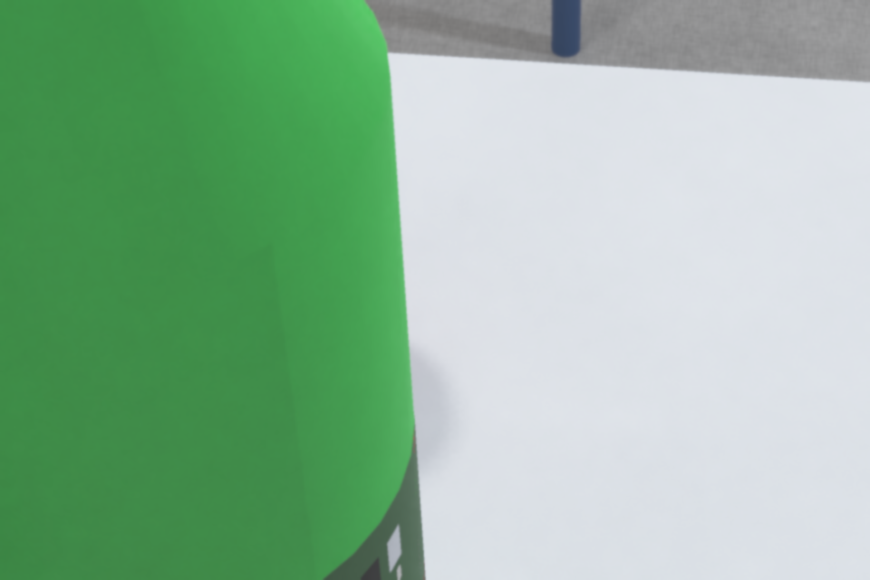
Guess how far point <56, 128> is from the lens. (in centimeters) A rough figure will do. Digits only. 26
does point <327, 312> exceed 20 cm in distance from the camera Yes
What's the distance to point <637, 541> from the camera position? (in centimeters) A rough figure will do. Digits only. 52
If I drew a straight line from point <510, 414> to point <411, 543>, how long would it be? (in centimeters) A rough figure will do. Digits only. 20
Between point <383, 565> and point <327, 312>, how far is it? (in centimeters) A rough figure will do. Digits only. 7
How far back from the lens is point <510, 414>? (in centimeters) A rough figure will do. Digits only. 55
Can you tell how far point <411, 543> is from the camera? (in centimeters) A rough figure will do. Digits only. 36
